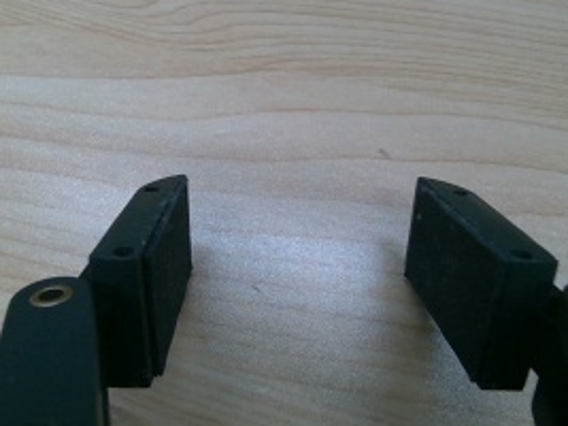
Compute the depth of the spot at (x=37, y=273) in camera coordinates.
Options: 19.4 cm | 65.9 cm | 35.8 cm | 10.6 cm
10.6 cm

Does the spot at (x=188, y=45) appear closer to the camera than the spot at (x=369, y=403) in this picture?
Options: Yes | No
No

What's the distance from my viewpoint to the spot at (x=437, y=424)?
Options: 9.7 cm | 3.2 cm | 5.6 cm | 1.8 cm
9.7 cm

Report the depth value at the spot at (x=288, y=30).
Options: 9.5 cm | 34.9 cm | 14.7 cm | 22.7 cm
14.7 cm

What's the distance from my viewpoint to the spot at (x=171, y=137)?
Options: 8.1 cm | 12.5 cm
12.5 cm

